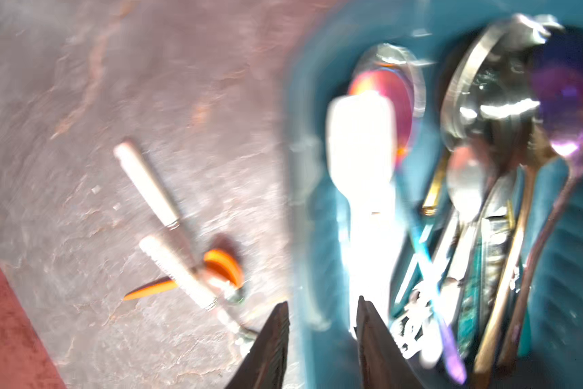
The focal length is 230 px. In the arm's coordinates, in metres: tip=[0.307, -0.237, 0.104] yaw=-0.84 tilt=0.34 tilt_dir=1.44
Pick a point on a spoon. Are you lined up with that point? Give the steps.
Spoon: at (578, 72)
Going straight down, the gripper lands at: (349, 227)
Offset right in the image ≈ 0.103 m
Offset up in the image ≈ 0.092 m
Image right, in the arm's axes = (cos(yaw), sin(yaw)) = (cos(-0.84), sin(-0.84)) = (0.667, -0.745)
Image up, in the arm's axes = (-sin(yaw), cos(yaw)) = (0.745, 0.667)
Move = offset right · image right + offset up · image up = 0.103 · (0.667, -0.745) + 0.092 · (0.745, 0.667) = (0.137, -0.015) m
Target = tip + move = (0.307, -0.237) + (0.137, -0.015) = (0.444, -0.252) m
Length of the move = √(0.137² + (-0.015)²) = 0.138 m
Lined up (within 0.02 m)? 0.138 ≥ 0.02, so no
